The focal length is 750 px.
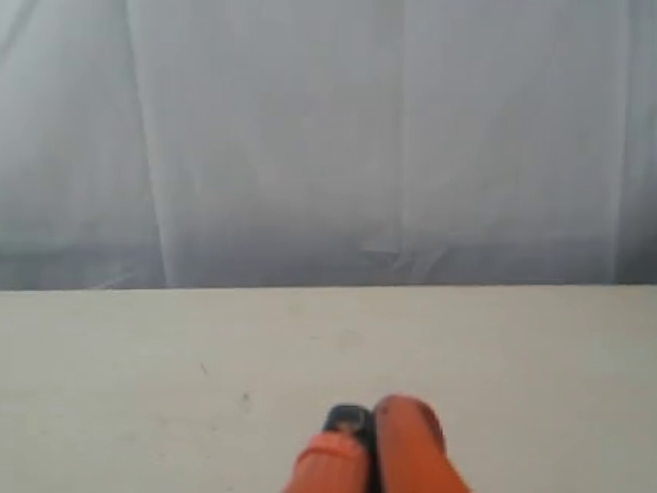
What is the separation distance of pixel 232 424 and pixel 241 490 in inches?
2.67

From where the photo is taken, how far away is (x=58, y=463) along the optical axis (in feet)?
1.651

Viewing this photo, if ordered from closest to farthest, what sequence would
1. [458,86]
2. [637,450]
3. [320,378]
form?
[637,450] < [320,378] < [458,86]

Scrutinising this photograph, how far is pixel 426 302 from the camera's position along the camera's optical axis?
0.691 meters

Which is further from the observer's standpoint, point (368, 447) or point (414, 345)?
point (414, 345)

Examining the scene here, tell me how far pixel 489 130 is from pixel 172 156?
1.010 feet

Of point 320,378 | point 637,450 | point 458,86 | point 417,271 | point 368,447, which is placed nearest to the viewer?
point 368,447

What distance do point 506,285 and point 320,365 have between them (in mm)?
275

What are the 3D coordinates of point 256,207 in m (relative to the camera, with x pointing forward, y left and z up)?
(0.769, 0.072, 0.039)

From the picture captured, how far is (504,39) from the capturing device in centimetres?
67.0

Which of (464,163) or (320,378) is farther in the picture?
(464,163)

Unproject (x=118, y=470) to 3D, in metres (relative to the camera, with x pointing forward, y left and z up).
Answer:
(0.493, 0.133, -0.143)

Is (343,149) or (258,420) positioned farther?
(343,149)

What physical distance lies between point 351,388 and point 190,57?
1.119 feet

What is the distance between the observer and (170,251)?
79.9 centimetres

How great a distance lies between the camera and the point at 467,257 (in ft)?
2.553

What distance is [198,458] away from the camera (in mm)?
501

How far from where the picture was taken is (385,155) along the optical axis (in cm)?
73.3

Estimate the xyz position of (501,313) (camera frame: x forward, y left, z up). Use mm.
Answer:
(668, -155, -60)

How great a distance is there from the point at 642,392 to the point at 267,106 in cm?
41.4

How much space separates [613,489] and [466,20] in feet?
1.348

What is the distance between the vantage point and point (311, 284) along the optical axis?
80.6 centimetres

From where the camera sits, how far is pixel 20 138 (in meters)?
0.755
